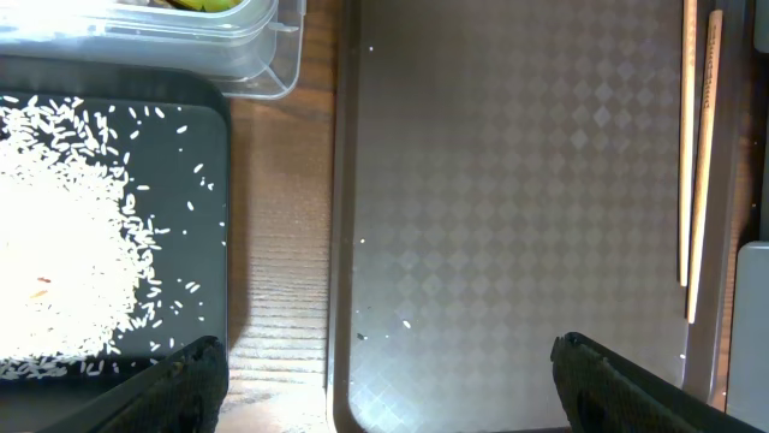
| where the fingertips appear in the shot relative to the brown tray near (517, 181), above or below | below |
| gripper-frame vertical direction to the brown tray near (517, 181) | down |
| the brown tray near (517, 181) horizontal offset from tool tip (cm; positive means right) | 9.3 |
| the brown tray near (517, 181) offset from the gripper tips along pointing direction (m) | 0.190 |
